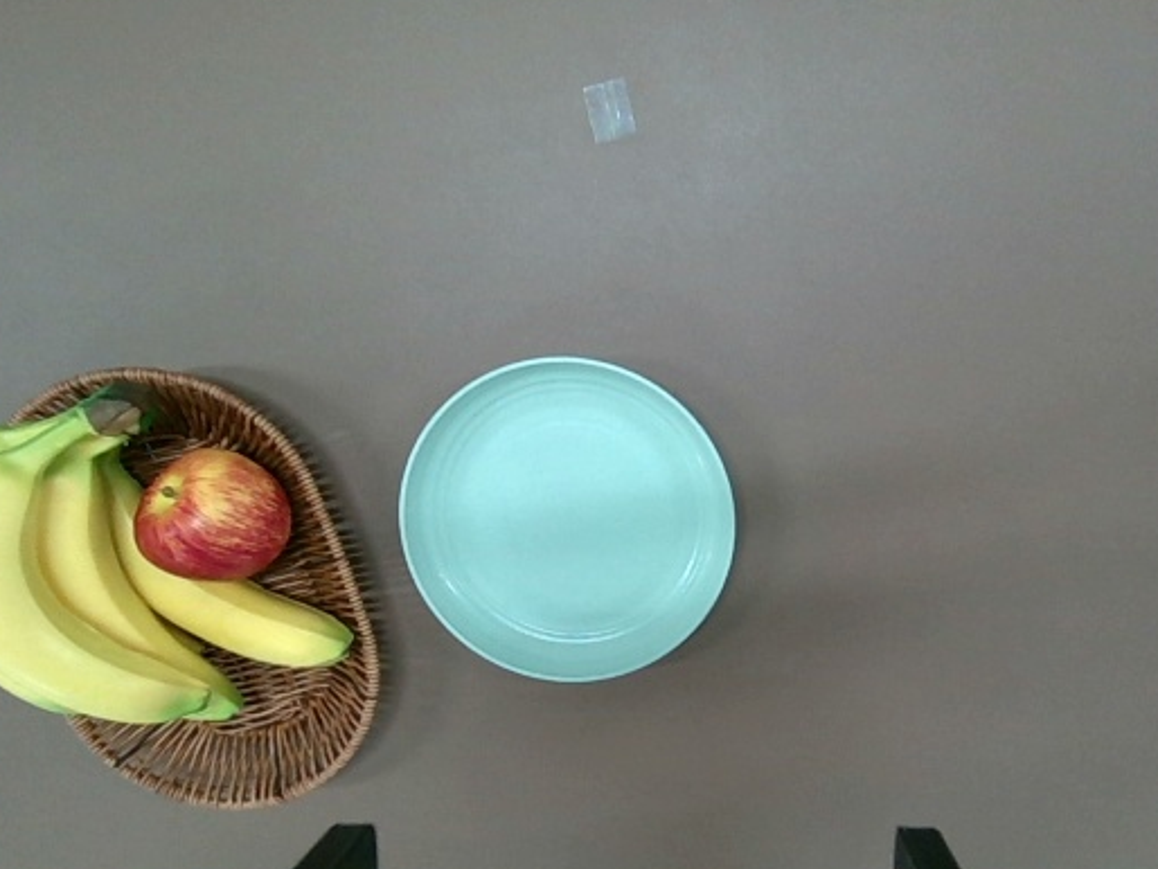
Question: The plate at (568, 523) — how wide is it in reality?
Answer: 19.7 centimeters

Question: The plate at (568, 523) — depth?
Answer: 53.6 centimeters

